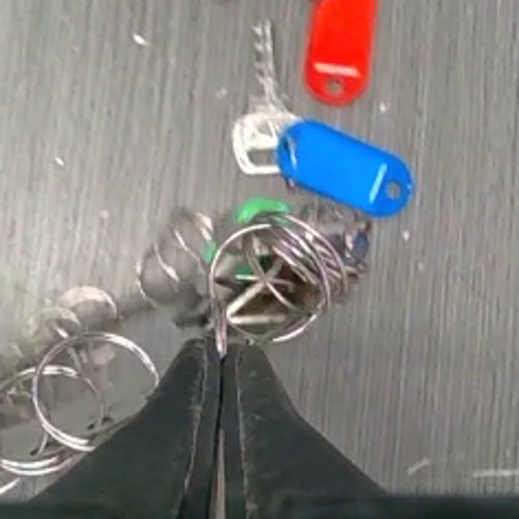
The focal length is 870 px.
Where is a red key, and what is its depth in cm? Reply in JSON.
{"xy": [341, 34], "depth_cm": 29.7}
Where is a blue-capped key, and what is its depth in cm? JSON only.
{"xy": [337, 166], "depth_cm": 29.2}
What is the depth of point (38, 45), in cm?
29.3
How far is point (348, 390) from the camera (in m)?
0.291
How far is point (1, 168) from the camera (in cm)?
28.9
